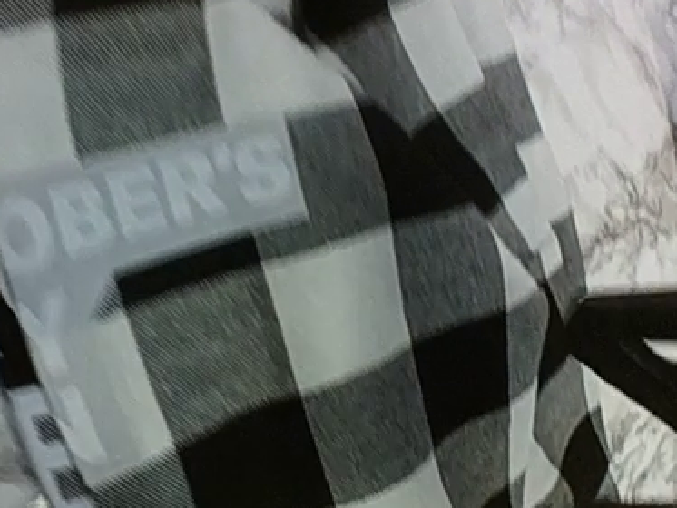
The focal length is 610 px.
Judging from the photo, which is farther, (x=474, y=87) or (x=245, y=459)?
(x=474, y=87)

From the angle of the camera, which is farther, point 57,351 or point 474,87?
point 474,87

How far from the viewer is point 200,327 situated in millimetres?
146

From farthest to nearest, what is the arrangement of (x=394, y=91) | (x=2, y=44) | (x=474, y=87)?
(x=474, y=87)
(x=394, y=91)
(x=2, y=44)

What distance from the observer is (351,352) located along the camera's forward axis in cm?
16.3

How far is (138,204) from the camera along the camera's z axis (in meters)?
0.139

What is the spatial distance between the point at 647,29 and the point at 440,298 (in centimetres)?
33.6

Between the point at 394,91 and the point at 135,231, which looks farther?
the point at 394,91

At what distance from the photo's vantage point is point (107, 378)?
0.130 m

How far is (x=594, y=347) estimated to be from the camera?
0.130 m

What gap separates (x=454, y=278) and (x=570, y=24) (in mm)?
214

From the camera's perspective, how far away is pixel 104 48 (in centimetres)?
13.1

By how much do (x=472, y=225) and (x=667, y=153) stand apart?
0.287 metres

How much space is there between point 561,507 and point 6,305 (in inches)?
8.96

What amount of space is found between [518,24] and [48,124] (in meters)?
0.235

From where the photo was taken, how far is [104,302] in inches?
5.19

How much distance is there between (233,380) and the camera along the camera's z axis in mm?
149

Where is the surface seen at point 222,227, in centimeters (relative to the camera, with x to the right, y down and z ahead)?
(-2.9, -0.7, 15.0)

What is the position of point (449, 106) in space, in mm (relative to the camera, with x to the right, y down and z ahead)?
(40, -52, 211)

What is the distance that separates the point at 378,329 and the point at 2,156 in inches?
4.16

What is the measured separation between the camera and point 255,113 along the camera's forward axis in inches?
5.95

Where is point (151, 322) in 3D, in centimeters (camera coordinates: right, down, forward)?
(-4.4, 1.6, 13.8)

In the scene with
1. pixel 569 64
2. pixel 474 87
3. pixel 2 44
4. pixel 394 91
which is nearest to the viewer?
pixel 2 44
